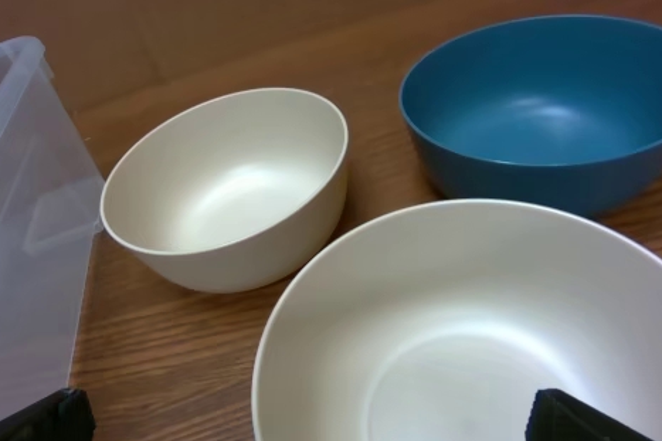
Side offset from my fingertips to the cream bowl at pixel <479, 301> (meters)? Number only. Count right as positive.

0.093

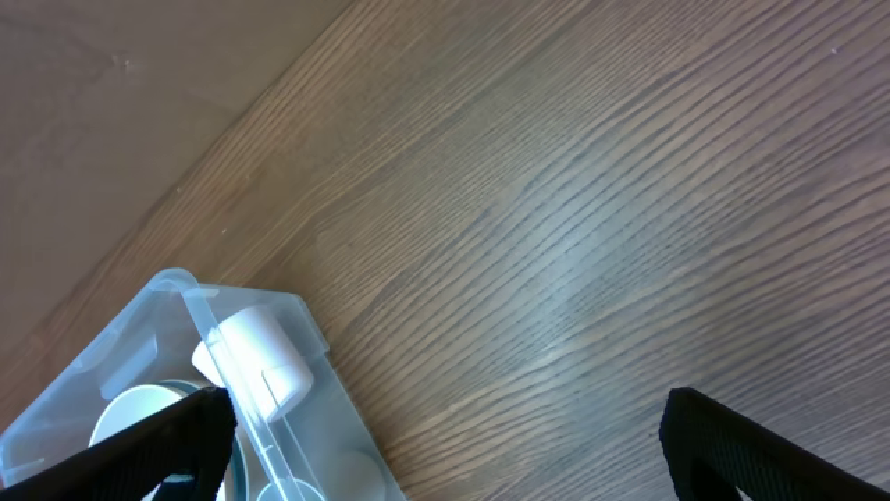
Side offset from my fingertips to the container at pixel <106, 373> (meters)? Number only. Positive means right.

-0.294

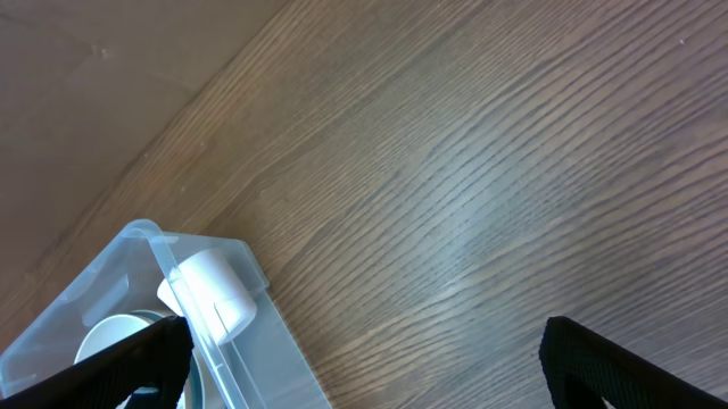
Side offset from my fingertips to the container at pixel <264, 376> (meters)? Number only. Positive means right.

-0.094

